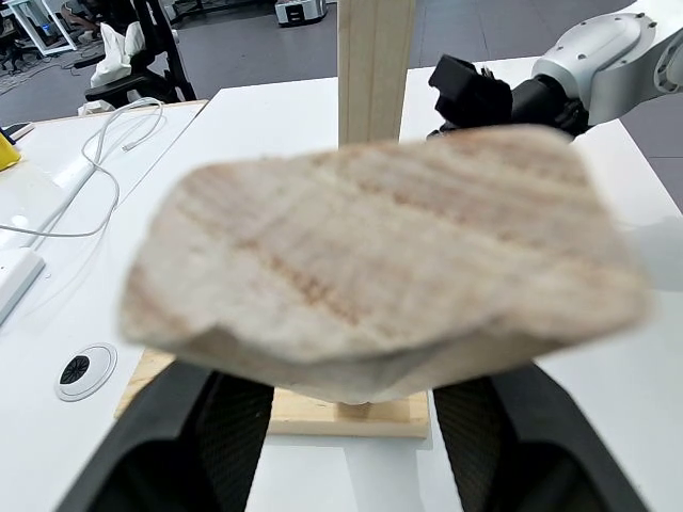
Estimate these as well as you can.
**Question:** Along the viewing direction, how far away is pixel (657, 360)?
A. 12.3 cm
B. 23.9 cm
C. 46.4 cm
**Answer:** B

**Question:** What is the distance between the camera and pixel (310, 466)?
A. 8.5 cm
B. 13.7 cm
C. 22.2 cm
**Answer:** C

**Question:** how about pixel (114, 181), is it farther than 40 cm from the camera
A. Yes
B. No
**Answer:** A

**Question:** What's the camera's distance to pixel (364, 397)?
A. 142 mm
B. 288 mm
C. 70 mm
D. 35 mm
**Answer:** C

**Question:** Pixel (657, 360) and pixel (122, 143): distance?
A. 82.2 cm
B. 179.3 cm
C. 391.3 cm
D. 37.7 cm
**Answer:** A

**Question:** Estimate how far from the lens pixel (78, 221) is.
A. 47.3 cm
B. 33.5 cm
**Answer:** A

